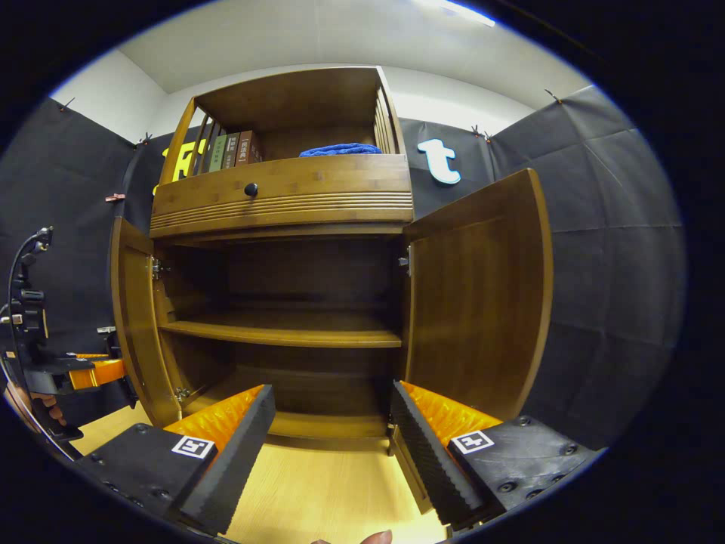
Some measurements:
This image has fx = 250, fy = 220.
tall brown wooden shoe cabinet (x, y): <288, 196>
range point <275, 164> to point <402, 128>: 0.981 metres
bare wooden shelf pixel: <285, 332>
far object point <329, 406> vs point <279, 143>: Point <279, 143>
